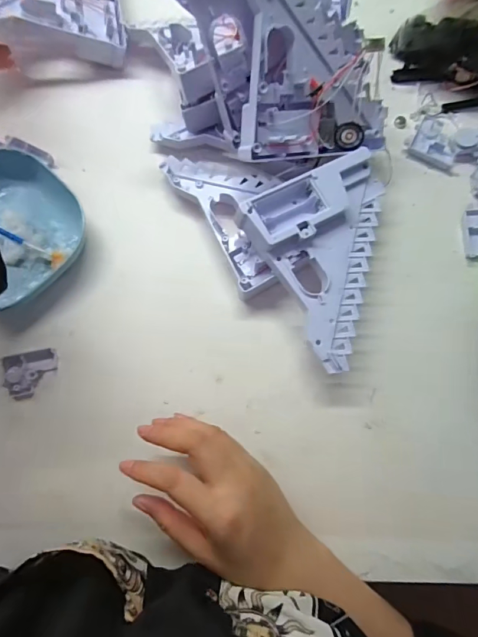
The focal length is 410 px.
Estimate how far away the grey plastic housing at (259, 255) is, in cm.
36.5
